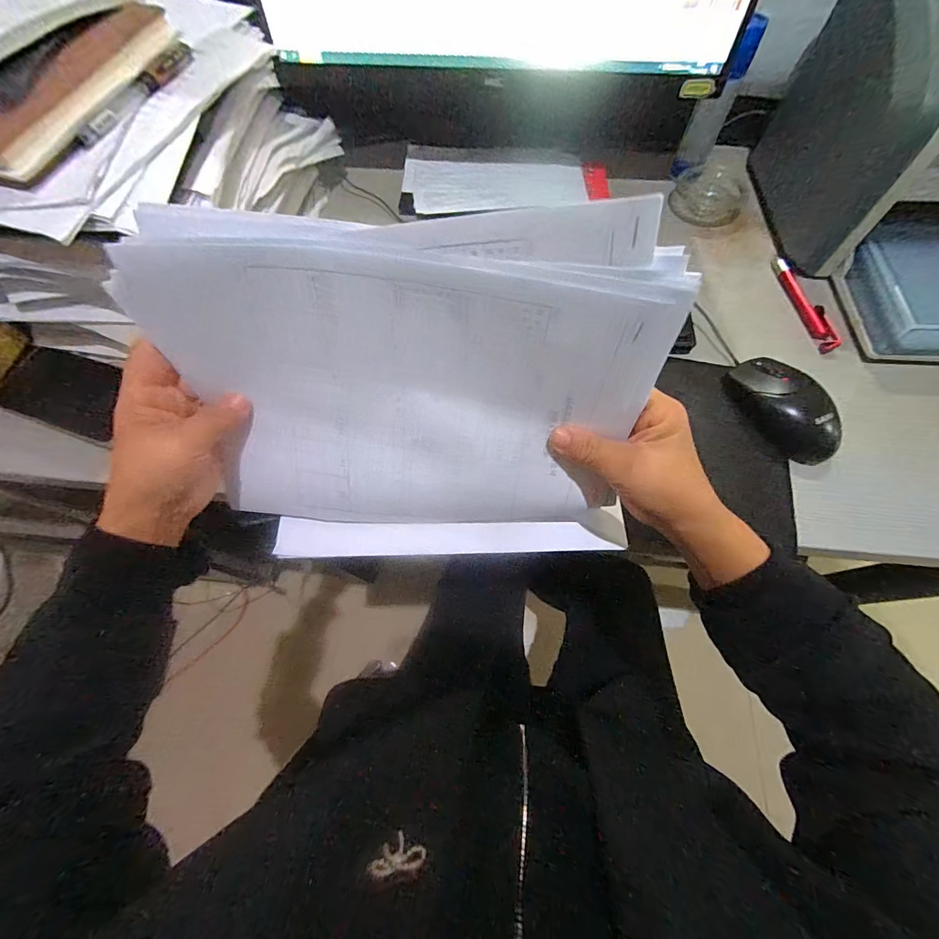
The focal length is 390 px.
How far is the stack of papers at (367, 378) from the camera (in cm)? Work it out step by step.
Edges: (112, 298), (698, 284)
Actual size across the line of sight ≈ 40.3 cm
Size in the image = sqrt((698 - 112)^2 + (298 - 284)^2) = 586 px
Depth = focal length * actual size / size in the image = 390 * 40.3 / 586 = 26.8 cm
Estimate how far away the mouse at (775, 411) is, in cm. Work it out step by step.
Edges: (745, 361), (833, 455)
Actual size across the line of sight ≈ 11.7 cm
Size in the image = sqrt((833 - 745)^2 + (455 - 361)^2) = 129 px
Depth = focal length * actual size / size in the image = 390 * 11.7 / 129 = 35.4 cm
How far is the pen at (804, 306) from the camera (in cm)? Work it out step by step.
Edges: (778, 256), (834, 350)
Actual size across the line of sight ≈ 11.9 cm
Size in the image = sqrt((834 - 778)^2 + (350 - 256)^2) = 109 px
Depth = focal length * actual size / size in the image = 390 * 11.9 / 109 = 42.6 cm
